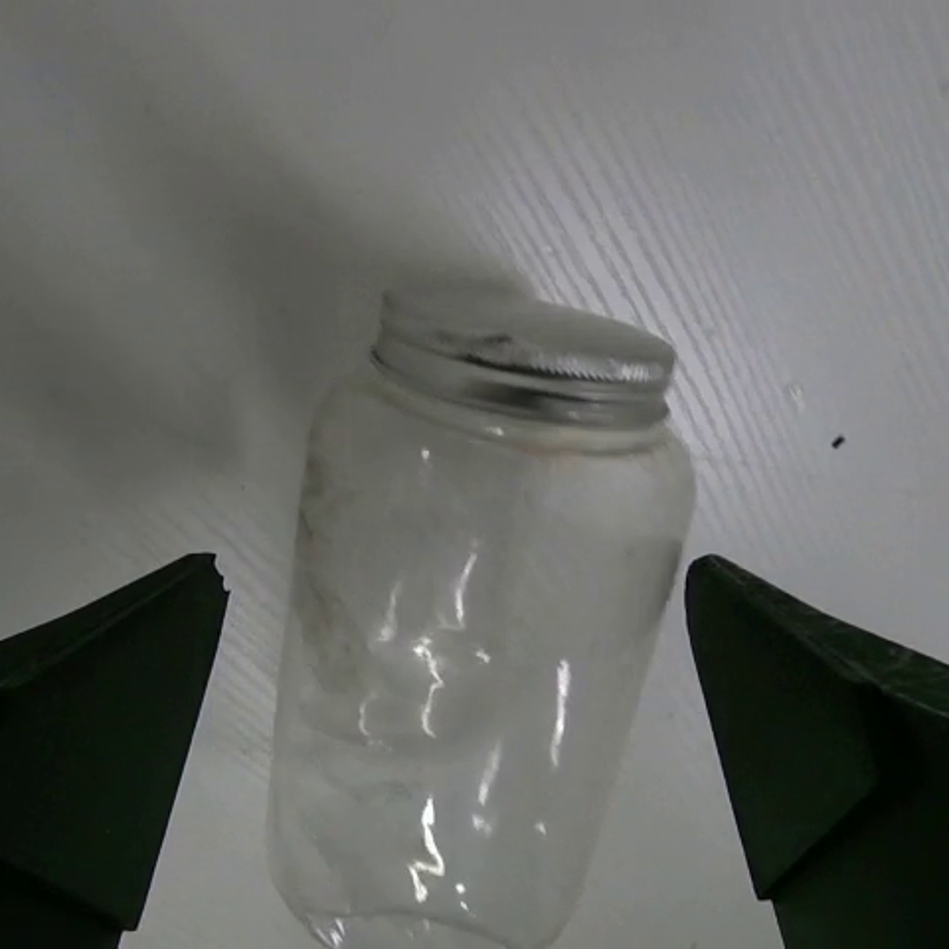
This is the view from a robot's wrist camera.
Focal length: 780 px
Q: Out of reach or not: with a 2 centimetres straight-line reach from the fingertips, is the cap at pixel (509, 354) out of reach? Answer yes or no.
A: yes
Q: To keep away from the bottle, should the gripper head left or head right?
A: left
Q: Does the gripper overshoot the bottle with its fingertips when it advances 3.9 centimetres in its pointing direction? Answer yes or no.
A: yes
